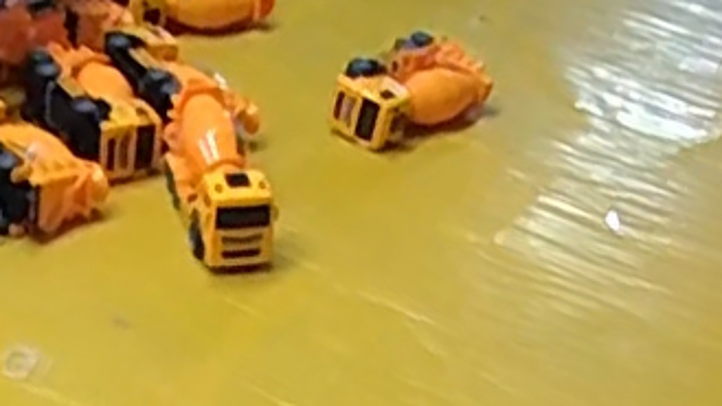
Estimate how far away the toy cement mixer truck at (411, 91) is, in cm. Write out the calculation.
Edge pixels: (331, 124), (490, 75)
Actual span ≈ 10.0 cm
Span in pixels = √((490 − 331)² + (124 − 75)²) = 166 px
Focal length ≈ 1220 px
Distance = focal length × actual span / span in pixels = 1220 × 10.0 / 166 = 73.5 cm
